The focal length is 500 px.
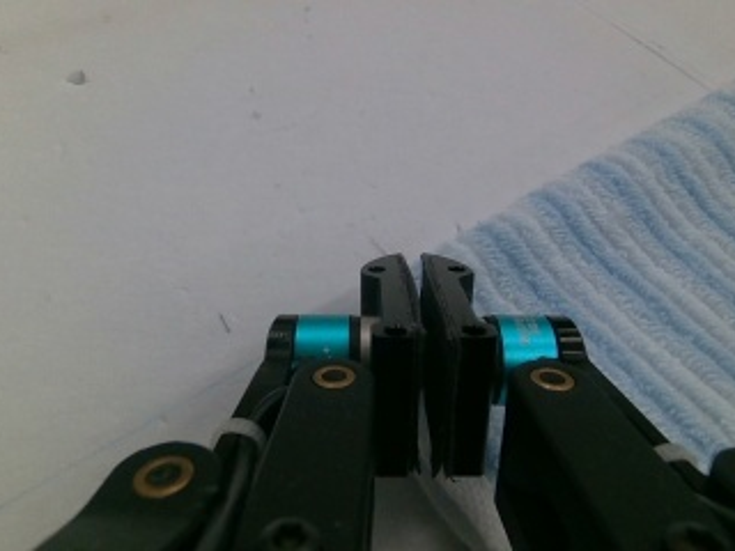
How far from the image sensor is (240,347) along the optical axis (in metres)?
0.113

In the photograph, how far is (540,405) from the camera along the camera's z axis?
2.54 inches

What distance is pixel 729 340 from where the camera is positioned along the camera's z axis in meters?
0.125

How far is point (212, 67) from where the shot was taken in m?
0.166

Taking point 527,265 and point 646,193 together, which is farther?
point 646,193

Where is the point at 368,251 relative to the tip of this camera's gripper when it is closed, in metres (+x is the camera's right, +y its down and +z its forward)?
(-0.008, -0.014, 0.017)

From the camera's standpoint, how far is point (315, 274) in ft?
0.410

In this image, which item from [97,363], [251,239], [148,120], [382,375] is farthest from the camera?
[148,120]

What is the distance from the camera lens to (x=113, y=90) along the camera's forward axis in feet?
0.511

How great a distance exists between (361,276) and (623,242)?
2.94 inches

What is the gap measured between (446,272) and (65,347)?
85 millimetres

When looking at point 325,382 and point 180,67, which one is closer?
point 325,382

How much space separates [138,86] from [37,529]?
12.8 centimetres

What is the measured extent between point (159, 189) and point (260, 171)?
2.8 cm

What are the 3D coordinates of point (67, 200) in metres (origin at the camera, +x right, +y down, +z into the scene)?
(-0.080, -0.020, 0.131)

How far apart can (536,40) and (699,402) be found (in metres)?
0.143

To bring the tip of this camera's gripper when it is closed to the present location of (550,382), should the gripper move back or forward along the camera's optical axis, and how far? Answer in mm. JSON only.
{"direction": "back", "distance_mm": 42}

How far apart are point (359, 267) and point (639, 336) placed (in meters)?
0.067

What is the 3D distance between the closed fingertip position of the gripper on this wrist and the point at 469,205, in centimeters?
4.4

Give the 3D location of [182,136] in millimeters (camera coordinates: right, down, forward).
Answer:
(-55, -41, 147)

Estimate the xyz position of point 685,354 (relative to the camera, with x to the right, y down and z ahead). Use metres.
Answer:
(0.077, 0.019, 0.121)

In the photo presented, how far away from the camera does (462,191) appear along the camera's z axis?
0.145 metres

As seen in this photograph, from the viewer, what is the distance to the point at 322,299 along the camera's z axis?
121mm

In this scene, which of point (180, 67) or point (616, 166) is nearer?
point (616, 166)

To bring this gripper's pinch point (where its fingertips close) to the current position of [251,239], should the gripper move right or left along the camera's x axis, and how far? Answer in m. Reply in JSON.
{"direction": "left", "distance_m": 0.039}

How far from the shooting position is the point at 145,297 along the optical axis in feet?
0.385

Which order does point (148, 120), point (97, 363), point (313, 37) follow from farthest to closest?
point (313, 37) → point (148, 120) → point (97, 363)
